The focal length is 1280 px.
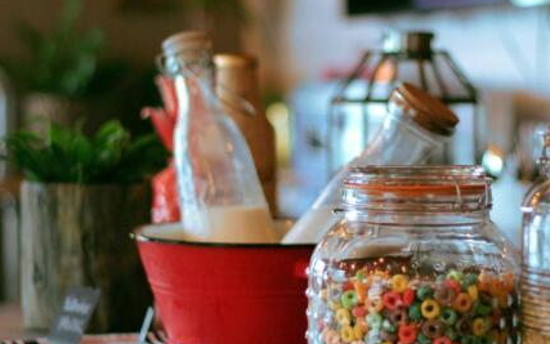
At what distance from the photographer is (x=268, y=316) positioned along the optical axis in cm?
118

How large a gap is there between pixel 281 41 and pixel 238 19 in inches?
15.6

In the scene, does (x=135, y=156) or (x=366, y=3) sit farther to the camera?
(x=366, y=3)

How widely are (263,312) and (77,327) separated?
260 mm

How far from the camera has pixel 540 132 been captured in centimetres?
95

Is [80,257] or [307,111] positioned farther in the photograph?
[307,111]

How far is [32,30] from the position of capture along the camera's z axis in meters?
5.38

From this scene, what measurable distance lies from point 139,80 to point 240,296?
4569 mm

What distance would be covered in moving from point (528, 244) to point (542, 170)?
6 centimetres

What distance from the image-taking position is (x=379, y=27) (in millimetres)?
5092

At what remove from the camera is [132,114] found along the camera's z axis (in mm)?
5679

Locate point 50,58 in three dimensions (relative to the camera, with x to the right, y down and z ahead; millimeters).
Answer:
(-891, -450, 5150)

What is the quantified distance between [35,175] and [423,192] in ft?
2.29

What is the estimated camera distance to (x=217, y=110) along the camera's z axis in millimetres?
1322

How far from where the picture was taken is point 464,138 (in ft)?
13.0

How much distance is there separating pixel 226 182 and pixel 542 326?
1.53 feet

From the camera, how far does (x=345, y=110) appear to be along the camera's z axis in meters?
4.23

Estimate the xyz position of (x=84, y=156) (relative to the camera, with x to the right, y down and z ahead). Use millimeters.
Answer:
(-222, -18, 1503)

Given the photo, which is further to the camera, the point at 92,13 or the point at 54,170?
the point at 92,13

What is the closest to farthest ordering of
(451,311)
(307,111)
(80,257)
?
(451,311), (80,257), (307,111)

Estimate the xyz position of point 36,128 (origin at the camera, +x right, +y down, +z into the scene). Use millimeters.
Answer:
(-897, -164, 4870)

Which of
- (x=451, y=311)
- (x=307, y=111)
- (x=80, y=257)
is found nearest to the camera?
(x=451, y=311)

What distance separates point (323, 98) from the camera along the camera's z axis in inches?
192
